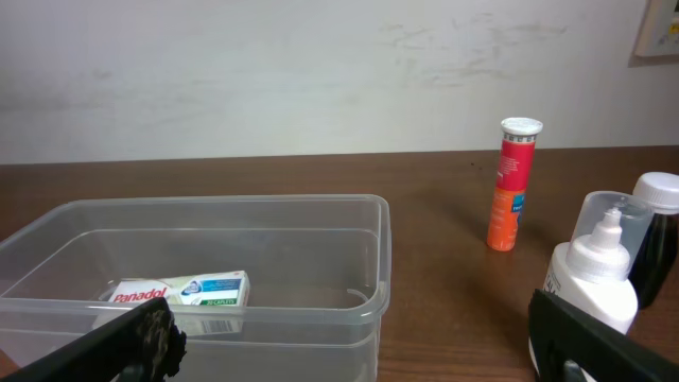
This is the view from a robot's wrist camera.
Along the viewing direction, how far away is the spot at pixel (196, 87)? 62.0 cm
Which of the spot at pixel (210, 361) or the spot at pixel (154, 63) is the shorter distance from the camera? the spot at pixel (210, 361)
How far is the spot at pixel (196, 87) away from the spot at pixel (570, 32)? 61.9 cm
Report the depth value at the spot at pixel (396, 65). 56.7 cm
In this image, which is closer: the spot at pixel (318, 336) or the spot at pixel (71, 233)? the spot at pixel (318, 336)
